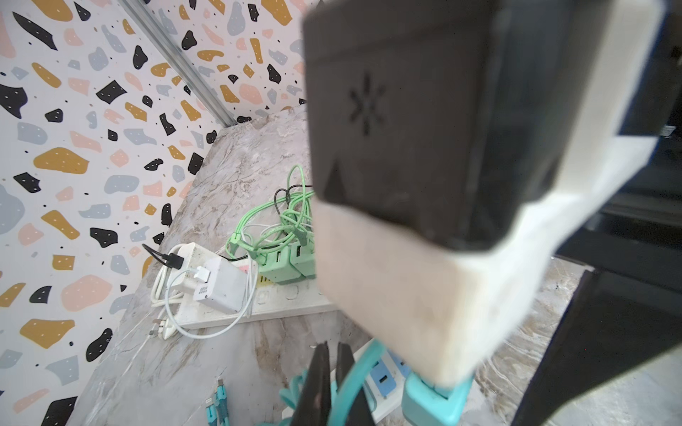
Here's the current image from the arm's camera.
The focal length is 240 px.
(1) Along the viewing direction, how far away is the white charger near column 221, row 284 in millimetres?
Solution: 279 mm.
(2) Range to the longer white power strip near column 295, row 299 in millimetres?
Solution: 283 mm.
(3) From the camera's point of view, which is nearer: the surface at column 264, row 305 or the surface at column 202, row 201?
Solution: The surface at column 264, row 305.
